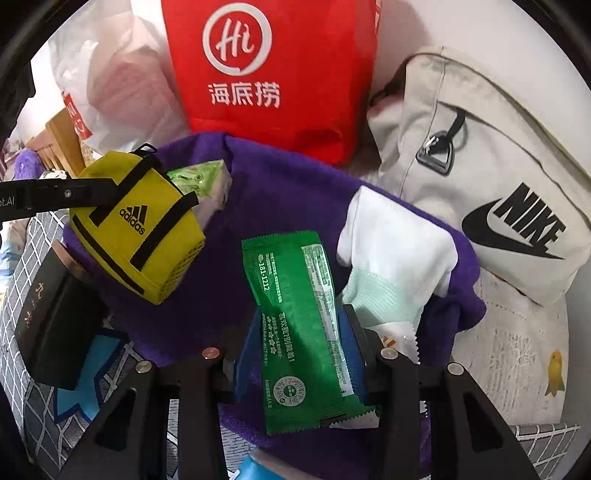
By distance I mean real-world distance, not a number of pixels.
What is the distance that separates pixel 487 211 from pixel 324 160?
6.68 inches

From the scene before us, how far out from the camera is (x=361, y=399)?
2.43 inches

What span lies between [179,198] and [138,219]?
0.107 feet

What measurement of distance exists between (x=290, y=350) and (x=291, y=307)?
0.024 meters

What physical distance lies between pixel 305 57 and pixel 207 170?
0.477ft

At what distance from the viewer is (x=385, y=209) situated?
0.379 feet

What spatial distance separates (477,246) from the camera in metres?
0.160

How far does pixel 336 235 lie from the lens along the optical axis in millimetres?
196

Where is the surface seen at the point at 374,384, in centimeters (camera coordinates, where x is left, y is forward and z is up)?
(-2.6, 6.2, -4.8)

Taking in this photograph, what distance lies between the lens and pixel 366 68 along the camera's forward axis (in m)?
0.178

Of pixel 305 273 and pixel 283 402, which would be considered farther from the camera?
pixel 305 273

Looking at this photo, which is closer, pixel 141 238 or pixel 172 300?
pixel 141 238

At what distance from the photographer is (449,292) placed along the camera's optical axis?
13.7 cm

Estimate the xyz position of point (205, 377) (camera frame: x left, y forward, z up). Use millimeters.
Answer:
(30, 61, -44)

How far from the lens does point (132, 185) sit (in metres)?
0.125

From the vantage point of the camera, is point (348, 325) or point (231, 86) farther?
point (231, 86)

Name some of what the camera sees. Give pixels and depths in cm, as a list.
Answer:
- purple towel (295,192): 22.6 cm

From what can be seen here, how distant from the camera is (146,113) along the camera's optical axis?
0.237 m
